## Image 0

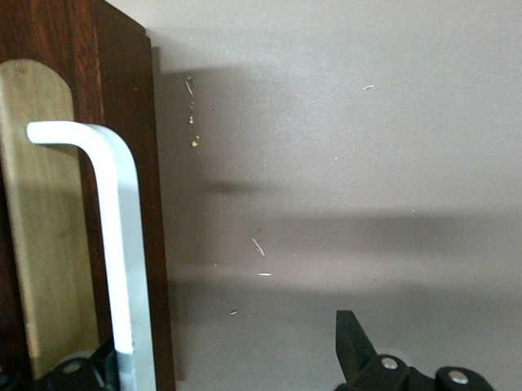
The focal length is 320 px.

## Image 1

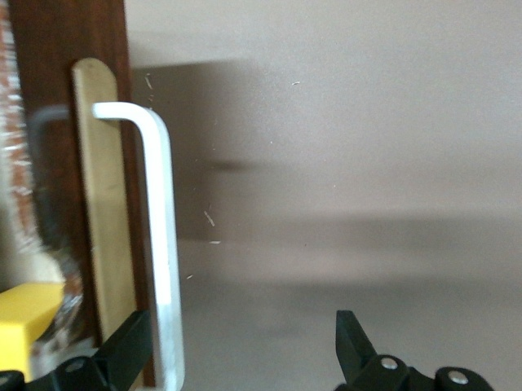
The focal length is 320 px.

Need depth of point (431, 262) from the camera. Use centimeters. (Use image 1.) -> Maybe 27.9 cm.
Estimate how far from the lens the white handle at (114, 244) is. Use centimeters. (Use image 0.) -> I'd estimate 11.4 cm.
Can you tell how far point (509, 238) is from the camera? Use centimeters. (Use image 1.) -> Somewhere near 26.5 cm.
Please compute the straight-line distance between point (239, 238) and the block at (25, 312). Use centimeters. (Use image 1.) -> Estimated: 18.0 cm.
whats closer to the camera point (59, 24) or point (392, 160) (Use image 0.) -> The closer one is point (59, 24).
